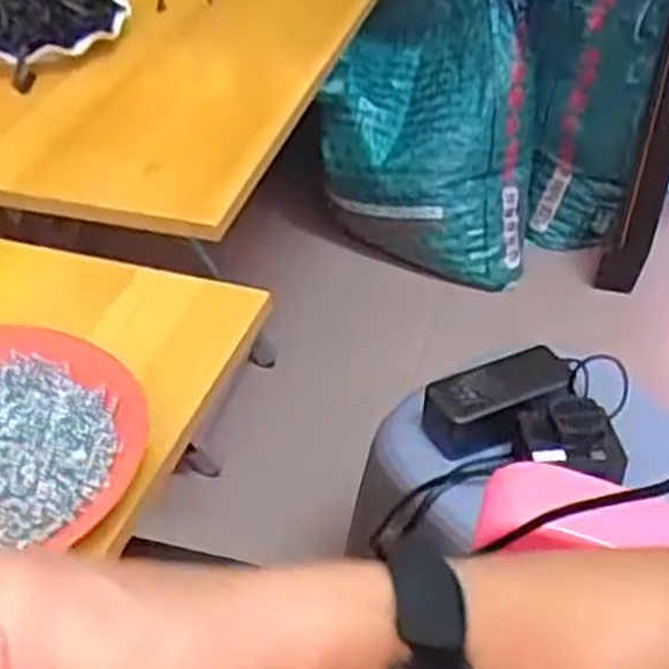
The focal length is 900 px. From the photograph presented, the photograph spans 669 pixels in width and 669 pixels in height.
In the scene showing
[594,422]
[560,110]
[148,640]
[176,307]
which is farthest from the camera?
[560,110]

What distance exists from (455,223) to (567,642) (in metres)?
1.176

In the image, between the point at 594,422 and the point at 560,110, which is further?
the point at 560,110

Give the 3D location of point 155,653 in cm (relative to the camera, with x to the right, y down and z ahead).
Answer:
(-4.8, 8.6, 23.4)

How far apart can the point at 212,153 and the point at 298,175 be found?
137 mm

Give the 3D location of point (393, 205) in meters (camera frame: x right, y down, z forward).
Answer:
(0.094, -0.194, 1.450)

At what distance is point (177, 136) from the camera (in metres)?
1.444

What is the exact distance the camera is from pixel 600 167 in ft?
4.935

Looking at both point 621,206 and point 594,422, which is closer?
point 594,422

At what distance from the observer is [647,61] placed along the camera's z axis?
139.2cm

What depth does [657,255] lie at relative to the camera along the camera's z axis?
1.550 m

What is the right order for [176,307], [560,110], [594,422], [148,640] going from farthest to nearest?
[560,110]
[594,422]
[176,307]
[148,640]

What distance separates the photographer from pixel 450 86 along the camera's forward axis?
142.5 centimetres

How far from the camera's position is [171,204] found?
5.038ft

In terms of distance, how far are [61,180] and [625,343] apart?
38.67 inches

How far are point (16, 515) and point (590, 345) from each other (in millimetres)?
1317

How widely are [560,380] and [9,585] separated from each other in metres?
0.619

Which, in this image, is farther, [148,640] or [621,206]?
[621,206]

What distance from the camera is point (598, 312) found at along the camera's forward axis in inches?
60.60

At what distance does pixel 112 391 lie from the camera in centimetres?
50.2

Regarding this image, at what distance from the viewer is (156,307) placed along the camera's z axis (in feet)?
2.125

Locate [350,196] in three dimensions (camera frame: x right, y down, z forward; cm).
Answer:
(2.7, -21.0, 146.6)

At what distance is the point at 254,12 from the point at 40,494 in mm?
903
